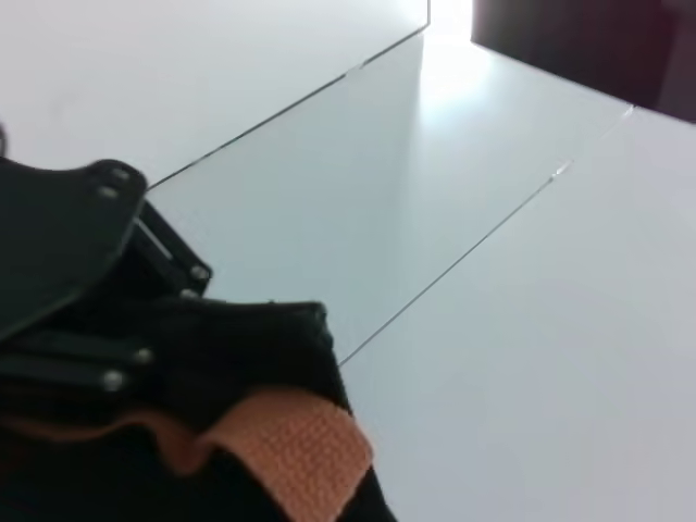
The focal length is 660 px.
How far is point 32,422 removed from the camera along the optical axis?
0.456 ft

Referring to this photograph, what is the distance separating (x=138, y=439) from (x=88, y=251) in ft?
0.142

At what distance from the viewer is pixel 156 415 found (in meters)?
0.143

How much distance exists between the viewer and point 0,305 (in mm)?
134

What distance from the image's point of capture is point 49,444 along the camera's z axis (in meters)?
0.139

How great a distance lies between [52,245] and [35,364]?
2.9 centimetres

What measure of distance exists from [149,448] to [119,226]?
0.052 m

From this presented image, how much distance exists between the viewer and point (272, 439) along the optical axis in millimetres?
130

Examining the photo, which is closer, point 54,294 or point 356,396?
point 54,294

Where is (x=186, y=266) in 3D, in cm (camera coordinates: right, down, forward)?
(-4.3, 0.1, 16.6)

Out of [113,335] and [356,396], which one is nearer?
[113,335]

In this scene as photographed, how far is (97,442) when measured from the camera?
140 millimetres

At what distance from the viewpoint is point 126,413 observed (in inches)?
5.61

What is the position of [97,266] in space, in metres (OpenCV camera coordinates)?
(-0.057, 0.001, 0.148)

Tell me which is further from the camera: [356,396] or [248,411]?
[356,396]

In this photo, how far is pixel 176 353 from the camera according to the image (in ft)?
0.476

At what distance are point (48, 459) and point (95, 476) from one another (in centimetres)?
1.1

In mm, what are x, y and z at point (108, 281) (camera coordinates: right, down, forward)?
(-60, 5, 160)

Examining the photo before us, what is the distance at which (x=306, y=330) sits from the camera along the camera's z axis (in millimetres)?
136
